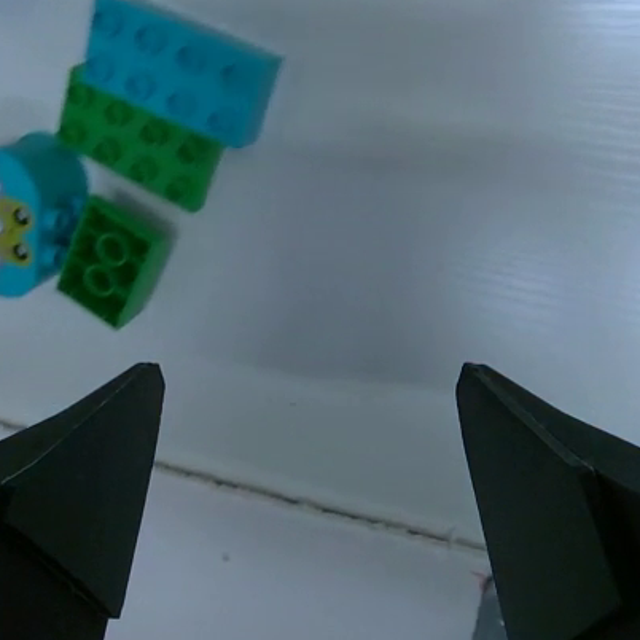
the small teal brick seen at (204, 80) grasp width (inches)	1.3
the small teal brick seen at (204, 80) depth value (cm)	20.5
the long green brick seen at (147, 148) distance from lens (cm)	23.1
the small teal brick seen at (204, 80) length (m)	0.065
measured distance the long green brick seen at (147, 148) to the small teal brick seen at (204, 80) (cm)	4.0
